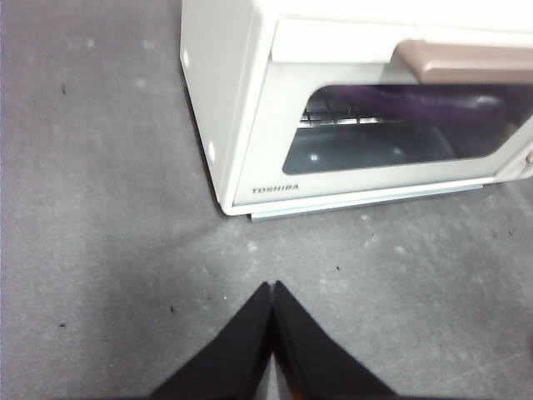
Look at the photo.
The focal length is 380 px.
### how much up/down does the arm need to go, in the gripper's own frame, to face the cream-white oven straight on
Answer in centimeters.
5.3 cm up.

### Relative to my fingertips, how far to the side is the cream-white oven? Answer in centimeters.
5.0 cm right.

### How far in front of the tool tip does the cream-white oven sit along the approach axis, ignoring sideways offset? Answer in centimeters.
15.5 cm.

